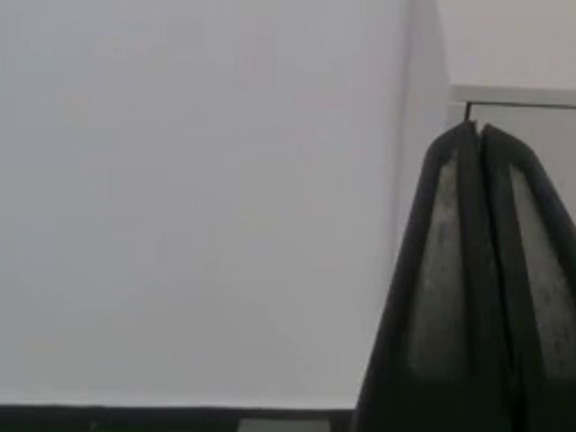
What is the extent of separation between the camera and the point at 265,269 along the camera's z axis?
61.7 centimetres

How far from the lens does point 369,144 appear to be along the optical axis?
1.731 feet

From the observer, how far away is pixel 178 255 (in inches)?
24.21

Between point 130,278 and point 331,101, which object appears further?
point 130,278

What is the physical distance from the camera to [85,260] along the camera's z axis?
0.625 metres

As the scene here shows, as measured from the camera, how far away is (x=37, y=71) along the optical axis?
1.693ft

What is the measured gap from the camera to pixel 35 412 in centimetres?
75.3

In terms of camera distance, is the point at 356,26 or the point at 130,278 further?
the point at 130,278

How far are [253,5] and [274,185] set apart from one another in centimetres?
14.1

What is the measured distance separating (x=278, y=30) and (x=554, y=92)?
10.09 inches

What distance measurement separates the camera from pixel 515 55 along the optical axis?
0.271 metres

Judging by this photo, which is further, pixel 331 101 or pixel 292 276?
pixel 292 276

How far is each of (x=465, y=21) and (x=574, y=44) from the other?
4.5 centimetres

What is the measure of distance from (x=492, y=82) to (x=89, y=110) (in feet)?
1.126

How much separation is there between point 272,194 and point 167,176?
3.01 inches

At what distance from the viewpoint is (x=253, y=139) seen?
0.536 m

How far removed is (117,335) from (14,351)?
94 mm

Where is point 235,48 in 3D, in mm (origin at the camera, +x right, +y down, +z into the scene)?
(-32, -109, 491)

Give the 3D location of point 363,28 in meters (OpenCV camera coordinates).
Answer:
(0.049, -0.121, 0.471)

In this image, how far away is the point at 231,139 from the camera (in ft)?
1.764

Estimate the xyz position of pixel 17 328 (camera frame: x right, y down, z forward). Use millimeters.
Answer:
(-225, 95, 684)
